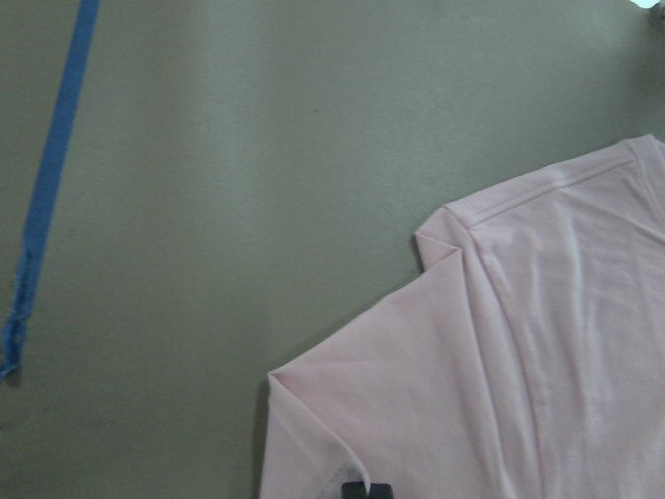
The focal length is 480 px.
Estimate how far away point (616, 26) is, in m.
0.332
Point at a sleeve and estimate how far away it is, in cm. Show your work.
Position in the image: (387, 404)
Opposite edges: (271, 372), (484, 372)
Size in pixels = 484 - 271 = 213 px
True size ≈ 9.6 cm
Distance from the camera = focal length × true size / size in pixels = 480 × 9.6 / 213 = 21.6 cm
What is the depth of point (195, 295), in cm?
20.8
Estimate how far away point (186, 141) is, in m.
0.235
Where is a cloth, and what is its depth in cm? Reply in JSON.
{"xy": [504, 376], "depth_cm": 22.1}
